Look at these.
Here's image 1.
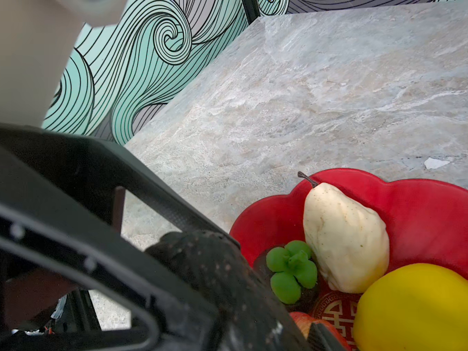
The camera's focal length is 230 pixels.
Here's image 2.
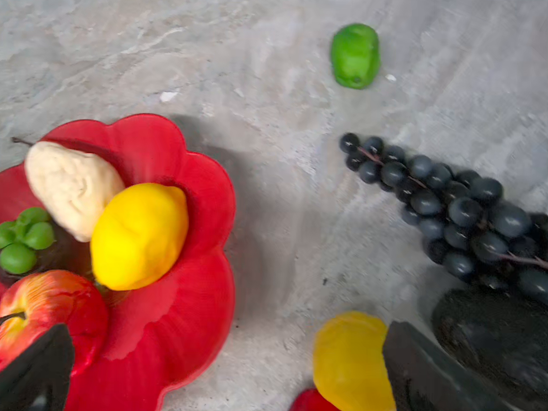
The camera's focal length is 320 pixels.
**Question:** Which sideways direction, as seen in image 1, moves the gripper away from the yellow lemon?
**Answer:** Left

